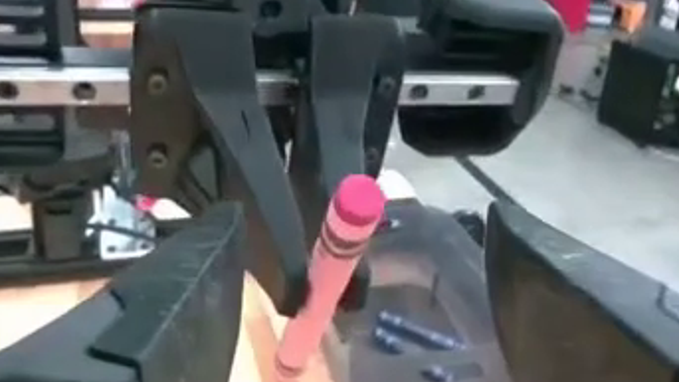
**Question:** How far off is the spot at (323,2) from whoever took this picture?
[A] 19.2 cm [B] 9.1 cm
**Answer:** A

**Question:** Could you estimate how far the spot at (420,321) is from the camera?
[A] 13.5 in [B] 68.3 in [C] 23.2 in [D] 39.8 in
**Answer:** C

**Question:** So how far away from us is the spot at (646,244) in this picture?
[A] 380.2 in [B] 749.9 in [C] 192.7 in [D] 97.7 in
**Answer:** D

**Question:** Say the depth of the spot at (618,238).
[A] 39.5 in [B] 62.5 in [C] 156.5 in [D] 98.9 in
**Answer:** D

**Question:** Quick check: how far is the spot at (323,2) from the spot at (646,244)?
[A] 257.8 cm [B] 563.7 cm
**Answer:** A

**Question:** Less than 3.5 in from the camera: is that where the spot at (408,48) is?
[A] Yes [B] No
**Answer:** B

